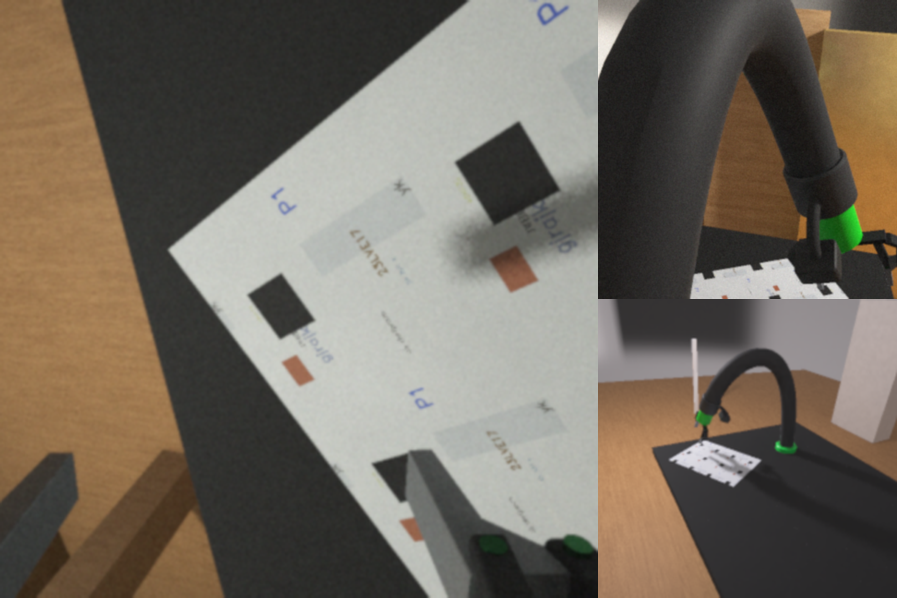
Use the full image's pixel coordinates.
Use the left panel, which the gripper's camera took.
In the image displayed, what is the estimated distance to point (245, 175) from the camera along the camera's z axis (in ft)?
0.49

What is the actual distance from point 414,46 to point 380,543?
0.608 feet

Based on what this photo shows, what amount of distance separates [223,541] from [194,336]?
4.80 inches

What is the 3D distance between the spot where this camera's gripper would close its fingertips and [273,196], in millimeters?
84

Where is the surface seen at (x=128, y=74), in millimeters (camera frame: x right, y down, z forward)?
(-55, -73, 147)

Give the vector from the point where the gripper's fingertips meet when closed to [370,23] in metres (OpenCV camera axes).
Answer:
(0.033, -0.116, 0.001)

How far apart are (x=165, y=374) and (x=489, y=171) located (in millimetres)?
149

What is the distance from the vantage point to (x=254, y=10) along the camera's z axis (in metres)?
0.13

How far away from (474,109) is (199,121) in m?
0.08

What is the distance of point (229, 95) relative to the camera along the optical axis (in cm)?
13.9

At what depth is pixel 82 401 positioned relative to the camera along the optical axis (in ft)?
5.35

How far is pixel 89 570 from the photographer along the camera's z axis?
117.3 cm

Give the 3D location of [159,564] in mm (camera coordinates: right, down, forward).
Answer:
(-588, 1117, 1916)

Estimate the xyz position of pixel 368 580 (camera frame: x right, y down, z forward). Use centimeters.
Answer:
(3.1, 12.7, 21.0)

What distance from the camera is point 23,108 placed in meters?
1.18

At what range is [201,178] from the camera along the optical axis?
0.505 ft

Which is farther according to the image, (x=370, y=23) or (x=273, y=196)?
(x=273, y=196)

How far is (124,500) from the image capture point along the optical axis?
1380mm

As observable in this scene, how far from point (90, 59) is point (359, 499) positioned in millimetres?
191

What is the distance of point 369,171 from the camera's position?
0.13 metres

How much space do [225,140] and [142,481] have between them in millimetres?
1520
